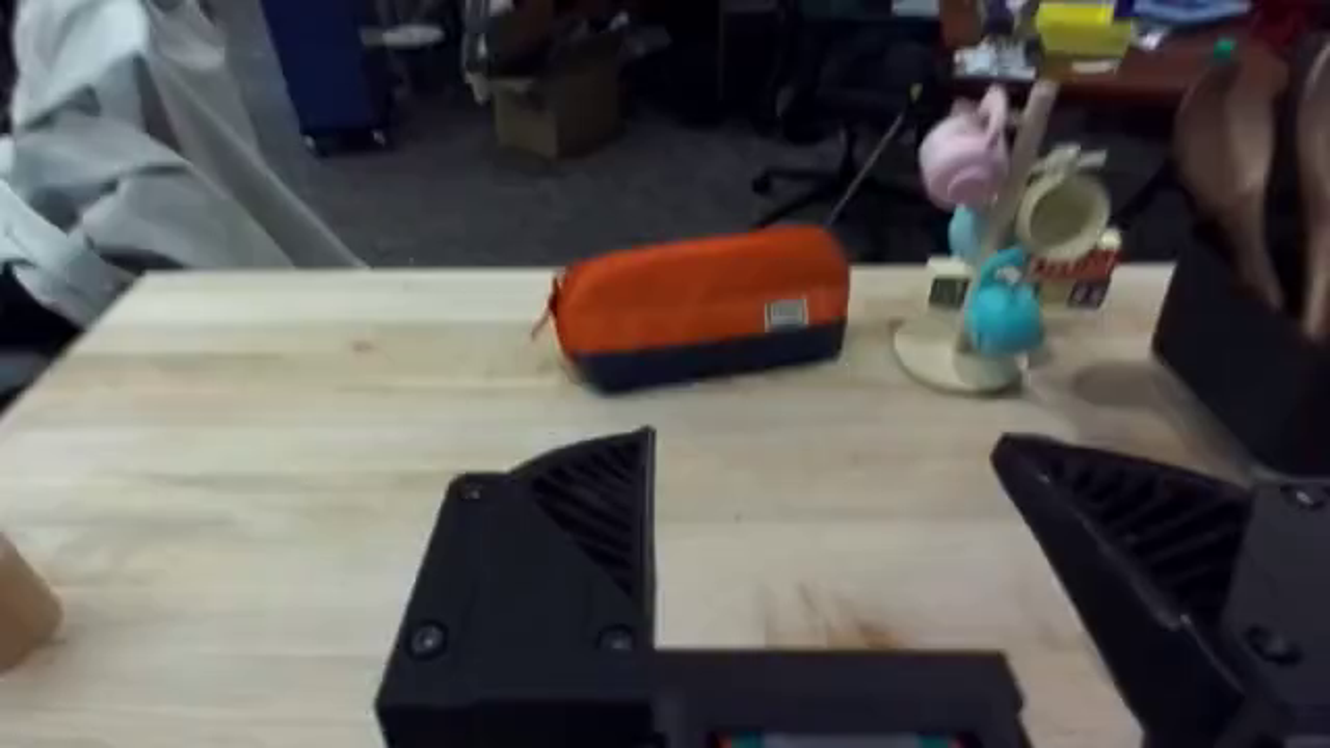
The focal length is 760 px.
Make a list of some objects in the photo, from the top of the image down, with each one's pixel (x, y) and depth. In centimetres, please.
black office chair: [853, 79], 222.9 cm
blue filing cabinet: [339, 90], 327.9 cm
cardboard box: [568, 109], 315.5 cm
wooden spoon: [1225, 144], 43.6 cm
cream toy cup: [1062, 215], 53.2 cm
blue toy cup: [965, 225], 57.5 cm
orange pencil case: [776, 296], 58.0 cm
blue toy cup: [1002, 316], 52.6 cm
wooden mug tree: [936, 350], 61.2 cm
black utensil holder: [1249, 364], 46.5 cm

